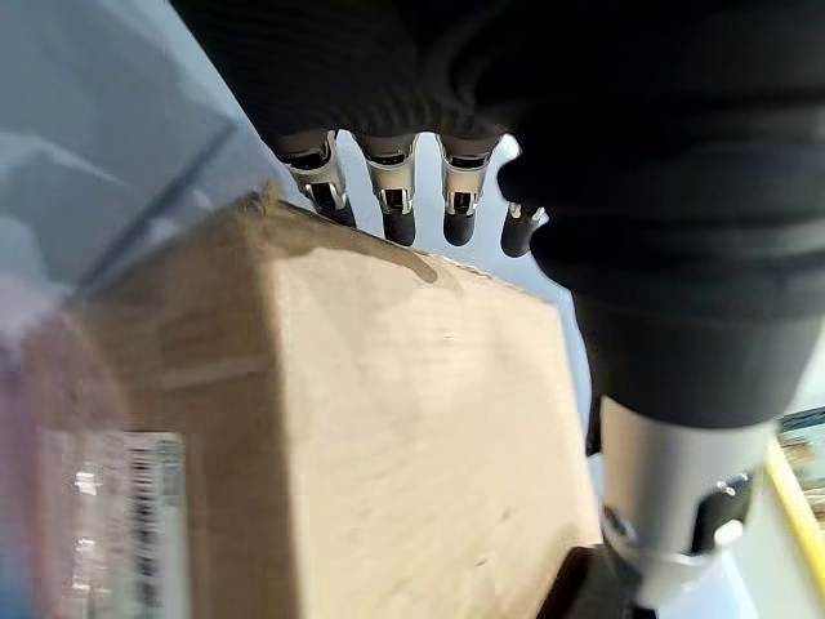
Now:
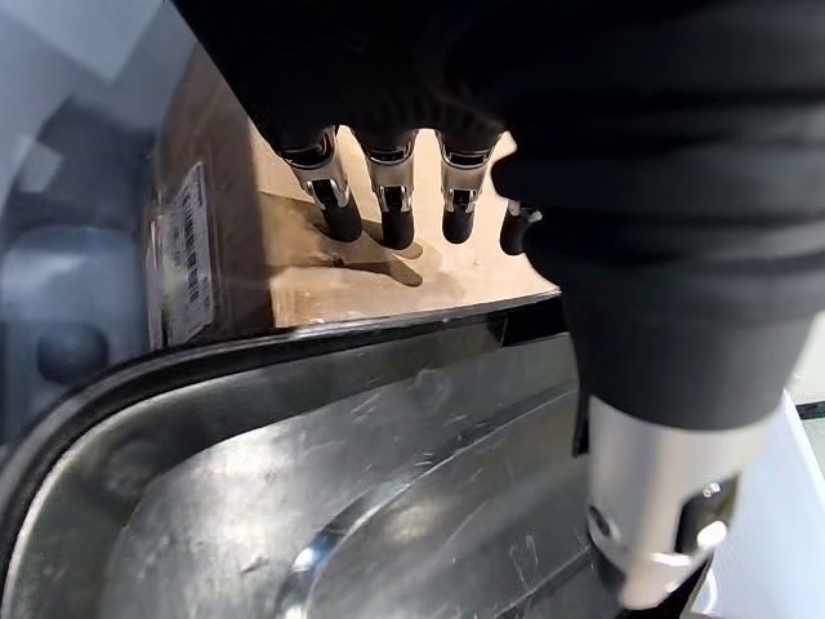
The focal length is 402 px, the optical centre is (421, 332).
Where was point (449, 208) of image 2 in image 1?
on the gripper
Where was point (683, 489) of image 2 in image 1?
on the gripper
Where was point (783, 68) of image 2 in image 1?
on the gripper
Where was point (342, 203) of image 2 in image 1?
on the gripper
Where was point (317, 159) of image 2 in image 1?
on the gripper
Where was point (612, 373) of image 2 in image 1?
on the gripper
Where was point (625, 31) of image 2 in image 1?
on the gripper
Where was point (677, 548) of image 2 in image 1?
on the gripper
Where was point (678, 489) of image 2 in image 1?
on the gripper
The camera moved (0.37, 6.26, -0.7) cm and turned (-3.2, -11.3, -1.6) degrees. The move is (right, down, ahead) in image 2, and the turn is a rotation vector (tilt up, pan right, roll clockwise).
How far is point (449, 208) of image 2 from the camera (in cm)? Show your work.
In image 1: it moves with the camera, so can't triangulate
Depth ≈ 16.3 cm
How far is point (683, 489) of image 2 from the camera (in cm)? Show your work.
In image 1: it moves with the camera, so can't triangulate
Depth ≈ 6.6 cm
